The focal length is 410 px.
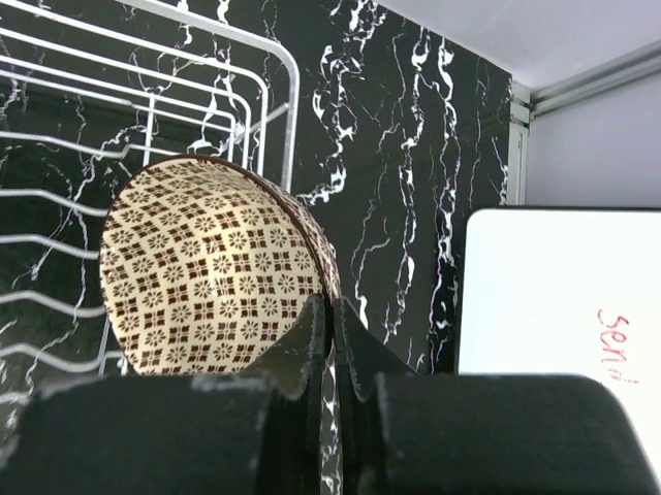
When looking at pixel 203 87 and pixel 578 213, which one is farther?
pixel 578 213

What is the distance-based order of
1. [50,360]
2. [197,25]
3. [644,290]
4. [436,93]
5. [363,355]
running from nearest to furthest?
[363,355] < [50,360] < [197,25] < [644,290] < [436,93]

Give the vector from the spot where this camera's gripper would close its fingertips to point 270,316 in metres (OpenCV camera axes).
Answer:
(-0.029, 0.011, 0.042)

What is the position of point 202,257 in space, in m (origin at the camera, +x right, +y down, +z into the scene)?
(-0.063, 0.003, 0.194)

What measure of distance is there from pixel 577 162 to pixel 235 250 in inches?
21.24

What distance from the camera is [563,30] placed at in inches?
18.06

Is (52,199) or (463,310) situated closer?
(52,199)

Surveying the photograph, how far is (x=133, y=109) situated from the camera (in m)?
0.316

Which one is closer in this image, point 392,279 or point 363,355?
point 363,355

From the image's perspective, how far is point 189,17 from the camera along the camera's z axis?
0.340 m

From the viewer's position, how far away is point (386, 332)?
0.425 meters

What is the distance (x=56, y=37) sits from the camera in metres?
0.293

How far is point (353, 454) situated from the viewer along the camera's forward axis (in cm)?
5.7

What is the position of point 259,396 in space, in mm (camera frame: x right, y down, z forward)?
(-6, 12, 35)

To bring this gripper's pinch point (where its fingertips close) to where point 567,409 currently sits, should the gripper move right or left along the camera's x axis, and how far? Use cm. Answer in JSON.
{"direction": "right", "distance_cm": 2.0}

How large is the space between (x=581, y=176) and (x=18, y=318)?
63.6 cm

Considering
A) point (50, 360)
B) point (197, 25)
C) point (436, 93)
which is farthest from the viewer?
point (436, 93)

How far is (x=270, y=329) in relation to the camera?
19.2 cm

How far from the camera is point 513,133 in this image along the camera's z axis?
56.2cm

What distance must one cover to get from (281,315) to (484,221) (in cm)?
33.1

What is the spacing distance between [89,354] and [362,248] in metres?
0.253

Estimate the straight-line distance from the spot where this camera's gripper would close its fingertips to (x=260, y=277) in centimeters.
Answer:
5.5

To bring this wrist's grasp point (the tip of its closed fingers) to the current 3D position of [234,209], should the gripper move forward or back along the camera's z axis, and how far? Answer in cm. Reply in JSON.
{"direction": "forward", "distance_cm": 3.5}

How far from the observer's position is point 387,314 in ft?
1.397

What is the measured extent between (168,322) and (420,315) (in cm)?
31.3

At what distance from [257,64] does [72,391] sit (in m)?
0.384

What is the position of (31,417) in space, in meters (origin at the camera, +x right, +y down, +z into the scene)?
(-0.024, 0.013, 0.032)
